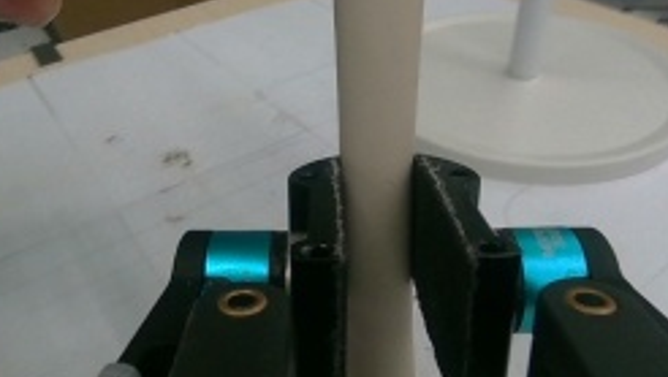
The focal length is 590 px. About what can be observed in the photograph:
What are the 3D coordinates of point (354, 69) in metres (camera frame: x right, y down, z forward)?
(0.003, -0.019, 0.094)

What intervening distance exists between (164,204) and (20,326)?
95mm

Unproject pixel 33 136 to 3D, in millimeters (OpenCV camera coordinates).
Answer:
(-197, -34, 381)

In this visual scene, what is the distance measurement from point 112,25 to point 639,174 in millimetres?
1715

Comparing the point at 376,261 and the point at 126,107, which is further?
the point at 126,107

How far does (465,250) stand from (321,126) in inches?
12.02

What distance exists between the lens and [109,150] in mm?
365

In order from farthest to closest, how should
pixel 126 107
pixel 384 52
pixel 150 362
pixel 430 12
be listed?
1. pixel 430 12
2. pixel 126 107
3. pixel 384 52
4. pixel 150 362

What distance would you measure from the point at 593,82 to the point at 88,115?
337 millimetres

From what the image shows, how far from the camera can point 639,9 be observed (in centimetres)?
221.0

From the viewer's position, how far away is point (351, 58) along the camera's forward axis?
0.094 m

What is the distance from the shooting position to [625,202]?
307 millimetres

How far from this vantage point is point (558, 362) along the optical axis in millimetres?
63

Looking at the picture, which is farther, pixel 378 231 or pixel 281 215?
pixel 281 215

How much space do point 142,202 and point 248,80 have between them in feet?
0.475

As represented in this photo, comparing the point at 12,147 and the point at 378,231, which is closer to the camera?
the point at 378,231

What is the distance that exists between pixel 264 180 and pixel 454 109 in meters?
0.126

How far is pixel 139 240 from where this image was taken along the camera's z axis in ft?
0.976

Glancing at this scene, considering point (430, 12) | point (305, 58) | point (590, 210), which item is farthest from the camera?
point (430, 12)

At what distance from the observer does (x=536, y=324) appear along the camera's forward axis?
0.070 metres

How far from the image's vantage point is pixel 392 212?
10.3cm

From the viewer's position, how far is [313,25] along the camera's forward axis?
1.647ft

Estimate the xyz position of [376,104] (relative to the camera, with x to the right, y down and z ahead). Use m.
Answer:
(0.007, -0.013, 0.095)
